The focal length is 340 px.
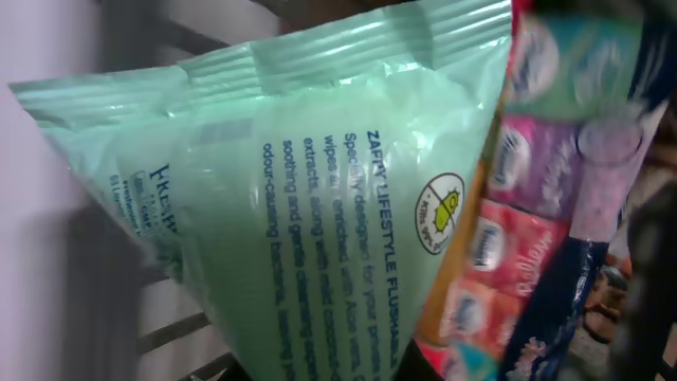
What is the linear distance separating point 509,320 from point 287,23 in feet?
0.735

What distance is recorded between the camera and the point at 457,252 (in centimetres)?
22.0

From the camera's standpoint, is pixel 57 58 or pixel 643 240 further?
pixel 643 240

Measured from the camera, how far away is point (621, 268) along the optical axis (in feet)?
0.775

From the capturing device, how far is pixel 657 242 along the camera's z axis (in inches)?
8.96

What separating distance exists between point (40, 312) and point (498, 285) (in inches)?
8.86

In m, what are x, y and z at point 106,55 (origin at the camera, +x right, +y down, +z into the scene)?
(-0.087, -0.051, 0.127)

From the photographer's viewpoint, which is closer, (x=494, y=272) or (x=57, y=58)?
(x=57, y=58)

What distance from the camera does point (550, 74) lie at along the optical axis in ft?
0.568

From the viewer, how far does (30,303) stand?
0.128 meters

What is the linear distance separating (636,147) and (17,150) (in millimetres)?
252

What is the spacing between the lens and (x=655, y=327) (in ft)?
0.719

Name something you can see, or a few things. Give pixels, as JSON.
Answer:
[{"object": "pale green wipes pack", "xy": [318, 211]}]

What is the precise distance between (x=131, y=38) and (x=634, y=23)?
0.216 metres

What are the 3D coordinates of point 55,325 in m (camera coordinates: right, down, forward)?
(-0.112, 0.053, 0.134)

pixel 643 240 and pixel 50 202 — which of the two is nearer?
pixel 50 202

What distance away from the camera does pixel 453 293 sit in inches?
8.84

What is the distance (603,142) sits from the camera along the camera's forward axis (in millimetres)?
163
